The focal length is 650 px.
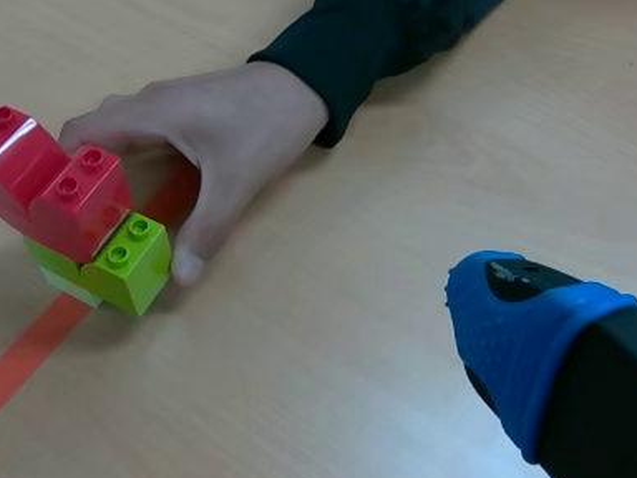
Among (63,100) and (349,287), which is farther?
(63,100)

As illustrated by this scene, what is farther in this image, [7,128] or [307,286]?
[307,286]

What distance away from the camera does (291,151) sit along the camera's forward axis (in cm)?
34.0

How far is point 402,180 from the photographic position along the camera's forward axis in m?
0.388

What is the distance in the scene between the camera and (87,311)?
32.8cm

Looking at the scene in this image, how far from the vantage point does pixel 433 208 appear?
1.240ft

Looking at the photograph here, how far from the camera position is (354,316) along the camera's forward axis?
0.337 m

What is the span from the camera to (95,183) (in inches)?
10.00

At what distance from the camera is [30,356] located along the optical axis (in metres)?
0.312

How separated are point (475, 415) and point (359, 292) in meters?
0.083

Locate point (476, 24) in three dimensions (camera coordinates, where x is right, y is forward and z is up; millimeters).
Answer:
(105, 454, 145)

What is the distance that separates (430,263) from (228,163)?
0.401 ft

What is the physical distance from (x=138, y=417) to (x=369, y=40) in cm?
23.4

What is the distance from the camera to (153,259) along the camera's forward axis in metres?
0.296

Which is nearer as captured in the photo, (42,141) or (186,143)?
(42,141)

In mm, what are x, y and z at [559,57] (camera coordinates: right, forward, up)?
(159, 452, 120)

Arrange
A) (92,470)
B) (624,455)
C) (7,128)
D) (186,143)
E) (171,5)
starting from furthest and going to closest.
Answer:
(171,5) → (186,143) → (92,470) → (7,128) → (624,455)

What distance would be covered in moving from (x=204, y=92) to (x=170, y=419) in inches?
6.37

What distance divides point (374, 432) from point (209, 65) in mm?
260

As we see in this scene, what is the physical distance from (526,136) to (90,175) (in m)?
0.270

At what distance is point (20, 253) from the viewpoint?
34.3cm

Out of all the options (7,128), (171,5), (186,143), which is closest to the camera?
(7,128)

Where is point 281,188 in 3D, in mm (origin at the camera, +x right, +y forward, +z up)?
(-22, 379, 29)
